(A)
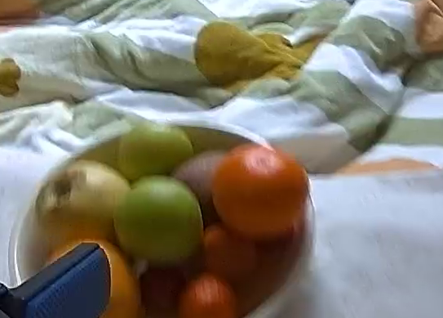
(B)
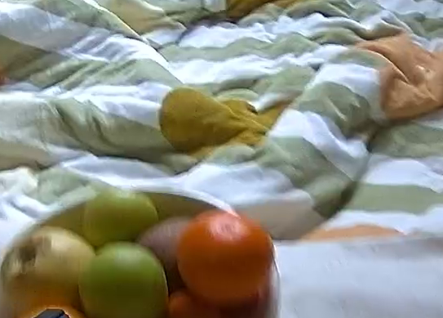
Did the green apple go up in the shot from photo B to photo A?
yes

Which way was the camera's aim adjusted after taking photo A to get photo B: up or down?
up

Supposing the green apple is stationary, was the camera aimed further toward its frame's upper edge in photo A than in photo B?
no

